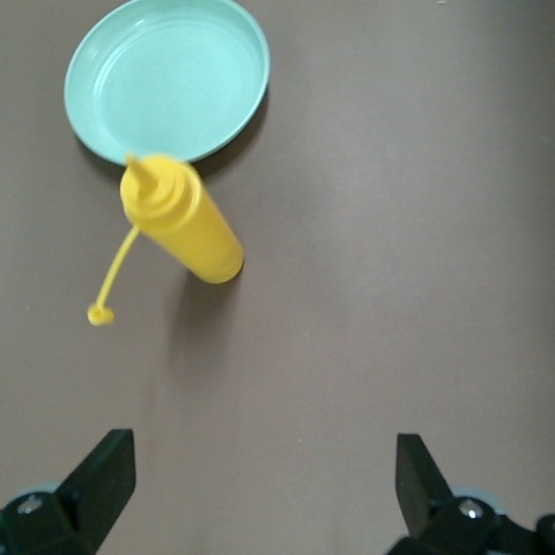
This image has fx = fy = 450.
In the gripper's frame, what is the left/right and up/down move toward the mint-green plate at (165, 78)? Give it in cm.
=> Move 11.9 cm left and 22.6 cm up to align with the mint-green plate at (165, 78).
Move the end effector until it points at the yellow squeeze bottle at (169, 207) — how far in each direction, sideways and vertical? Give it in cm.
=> Just 6.1 cm left and 8.9 cm up.
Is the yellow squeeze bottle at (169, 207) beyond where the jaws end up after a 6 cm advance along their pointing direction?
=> yes
